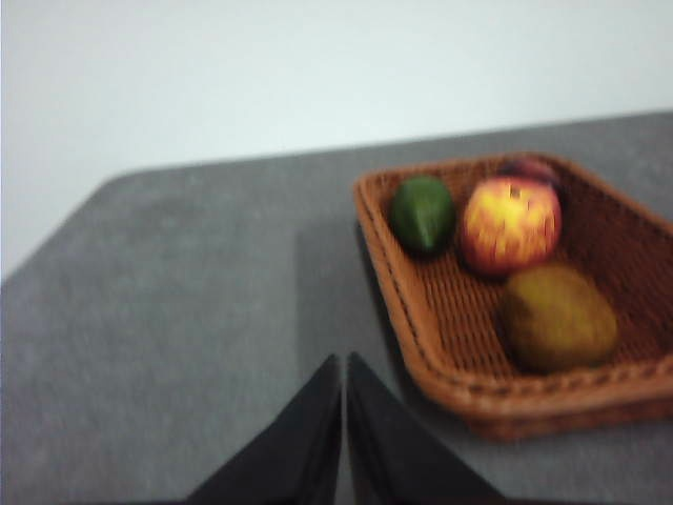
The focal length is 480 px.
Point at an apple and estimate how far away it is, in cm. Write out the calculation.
Position in the image: (510, 226)
Endpoints: (462, 223), (559, 229)
Span in the image = √((559 - 462)² + (229 - 223)²) = 97 px
Actual span ≈ 6.5 cm
Distance = focal length × actual span / span in the image = 480 × 6.5 / 97 = 32.2 cm
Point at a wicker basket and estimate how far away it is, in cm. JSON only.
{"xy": [440, 307], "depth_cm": 33.9}
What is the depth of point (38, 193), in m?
0.708
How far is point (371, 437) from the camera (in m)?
0.083
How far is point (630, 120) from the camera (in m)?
0.723
